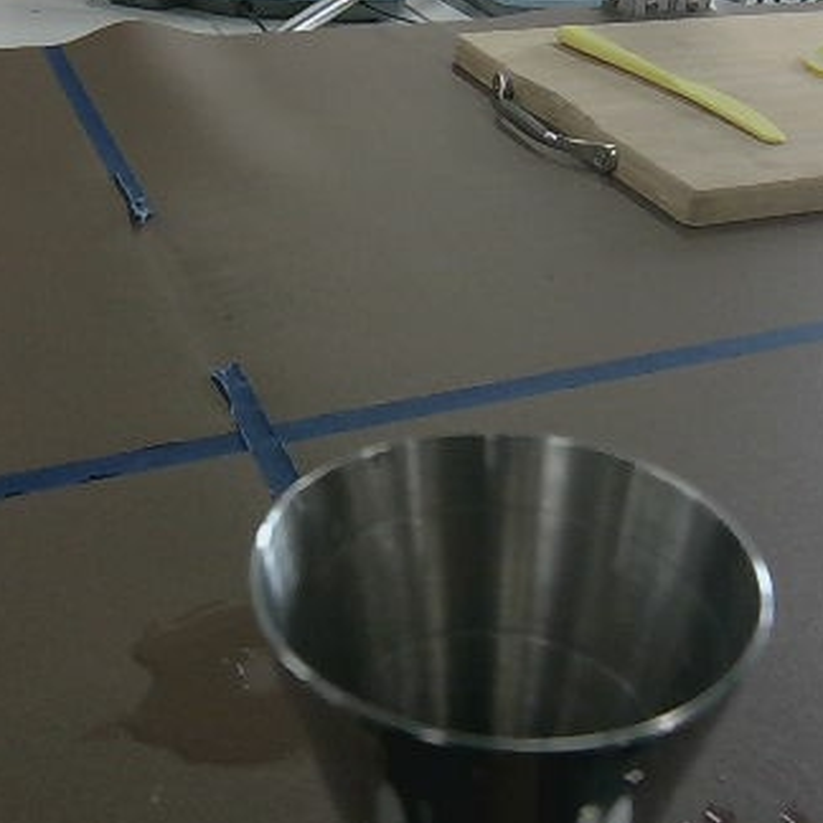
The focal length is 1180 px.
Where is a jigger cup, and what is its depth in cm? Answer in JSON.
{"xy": [511, 623], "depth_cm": 19.8}
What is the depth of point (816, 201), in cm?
51.1
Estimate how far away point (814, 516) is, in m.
0.33
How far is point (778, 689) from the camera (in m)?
0.27
